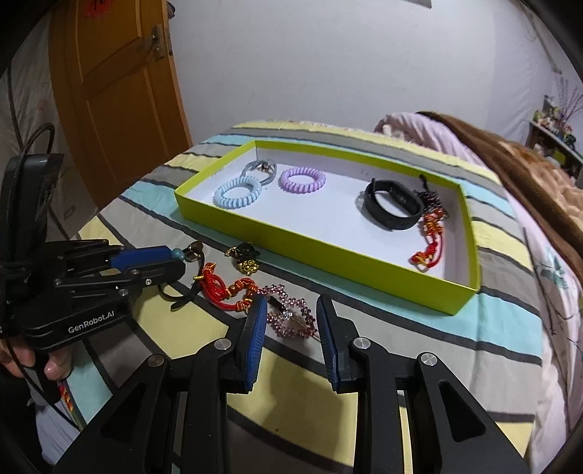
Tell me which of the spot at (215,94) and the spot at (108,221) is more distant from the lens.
the spot at (215,94)
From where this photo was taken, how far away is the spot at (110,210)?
0.27m
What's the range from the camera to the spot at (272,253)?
0.19m
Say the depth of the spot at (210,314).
0.15m
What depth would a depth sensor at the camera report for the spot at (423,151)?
0.32m
